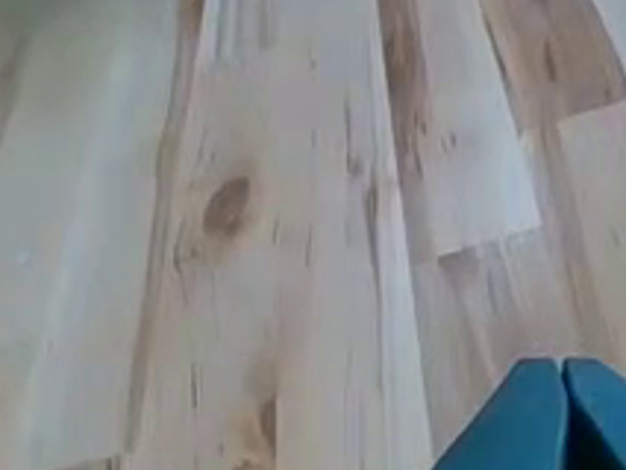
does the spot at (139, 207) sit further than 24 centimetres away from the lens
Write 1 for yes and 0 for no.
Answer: 1
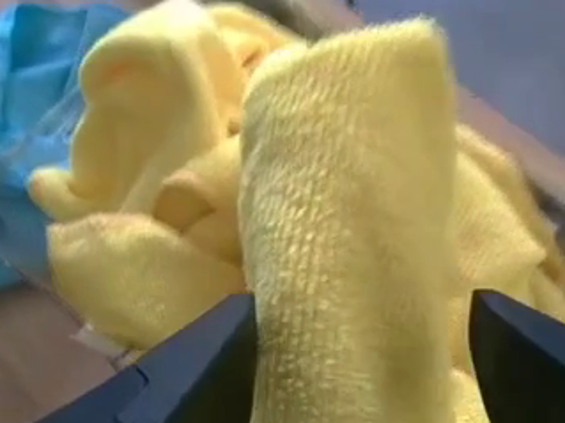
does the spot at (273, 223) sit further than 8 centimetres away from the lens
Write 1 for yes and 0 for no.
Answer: 1
